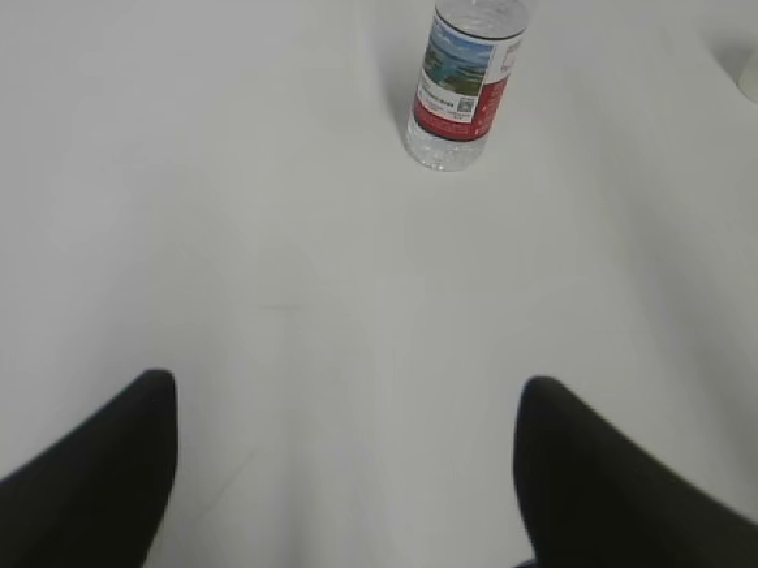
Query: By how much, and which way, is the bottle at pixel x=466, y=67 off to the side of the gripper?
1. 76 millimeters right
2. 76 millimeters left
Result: 1.
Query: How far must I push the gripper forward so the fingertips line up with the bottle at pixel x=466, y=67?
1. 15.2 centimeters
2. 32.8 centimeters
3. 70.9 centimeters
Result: 2.
